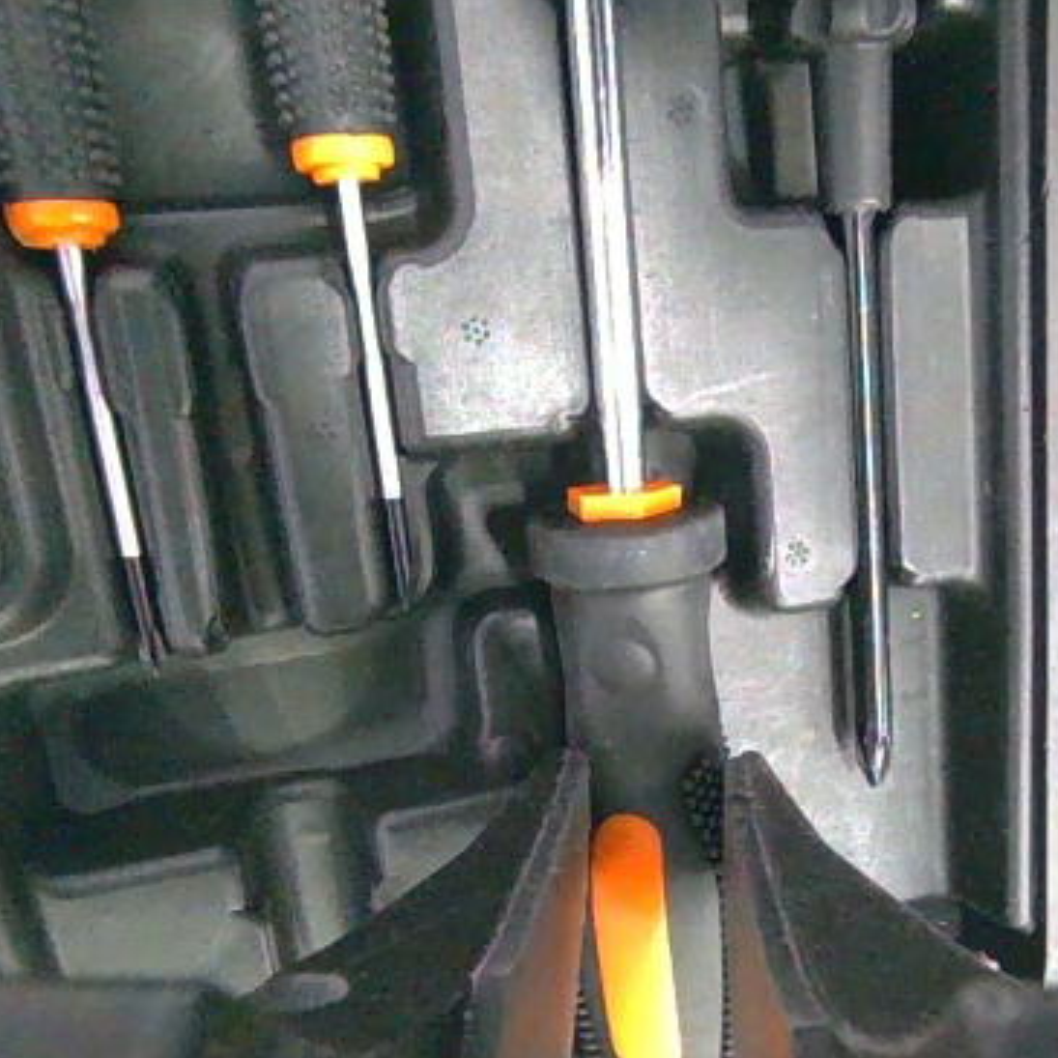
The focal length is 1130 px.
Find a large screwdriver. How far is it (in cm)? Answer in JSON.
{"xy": [630, 560], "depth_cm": 12.6}
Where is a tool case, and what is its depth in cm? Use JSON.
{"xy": [213, 815], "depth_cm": 13.5}
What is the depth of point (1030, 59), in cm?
14.2
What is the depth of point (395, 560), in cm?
13.1
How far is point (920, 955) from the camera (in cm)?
8.1
